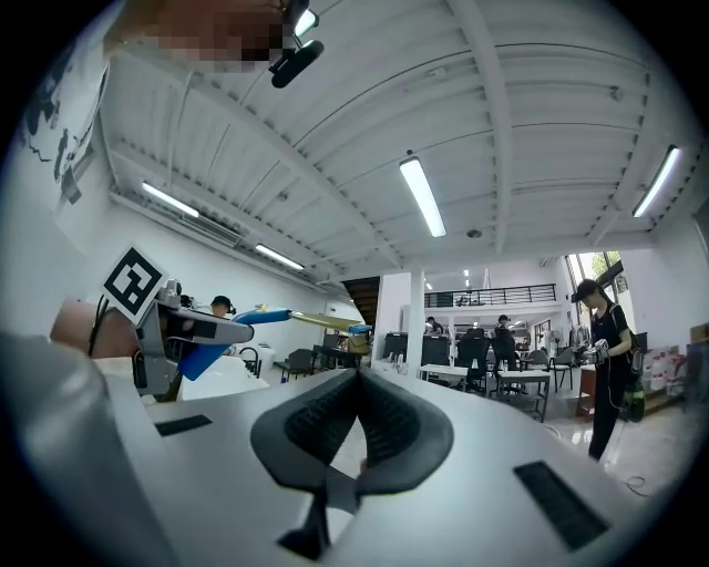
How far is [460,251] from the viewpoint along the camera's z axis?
306.4cm

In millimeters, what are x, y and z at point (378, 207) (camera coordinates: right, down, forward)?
(307, -1176, 2394)

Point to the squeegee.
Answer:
(238, 320)

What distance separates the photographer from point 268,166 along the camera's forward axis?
5.908ft

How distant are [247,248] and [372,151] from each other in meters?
4.24

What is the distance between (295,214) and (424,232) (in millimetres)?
2307

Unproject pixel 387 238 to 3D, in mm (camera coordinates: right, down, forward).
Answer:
(561, -898, 3133)

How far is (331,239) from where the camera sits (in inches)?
134.79

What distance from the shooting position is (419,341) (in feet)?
9.76

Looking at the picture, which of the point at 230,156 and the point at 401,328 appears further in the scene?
the point at 401,328

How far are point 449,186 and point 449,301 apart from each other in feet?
24.99

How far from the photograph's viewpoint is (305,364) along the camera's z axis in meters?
3.08

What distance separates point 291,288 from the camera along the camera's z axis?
5.45 m

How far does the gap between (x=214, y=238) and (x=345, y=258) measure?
328.9cm

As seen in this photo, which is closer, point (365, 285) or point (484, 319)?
point (365, 285)

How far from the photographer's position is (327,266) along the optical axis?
4436 millimetres

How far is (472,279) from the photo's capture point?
24.351 ft
